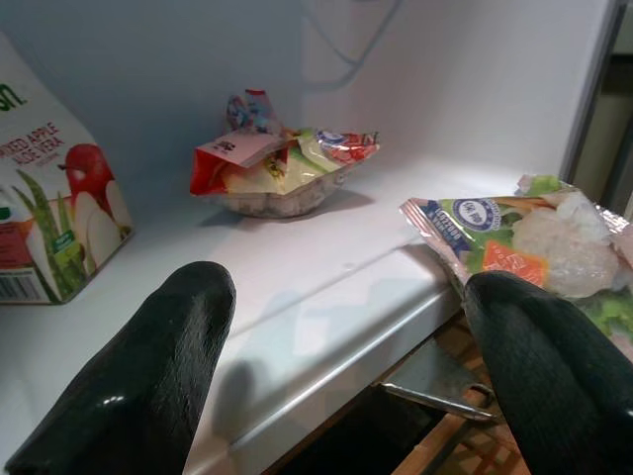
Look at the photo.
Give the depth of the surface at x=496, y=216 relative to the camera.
190 mm
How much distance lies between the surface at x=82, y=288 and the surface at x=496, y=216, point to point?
195 mm
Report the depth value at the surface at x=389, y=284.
187 mm
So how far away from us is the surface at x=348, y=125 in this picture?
375 mm
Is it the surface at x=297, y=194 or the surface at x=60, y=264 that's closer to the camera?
The surface at x=60, y=264
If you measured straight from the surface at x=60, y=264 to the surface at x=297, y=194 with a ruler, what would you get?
124 mm
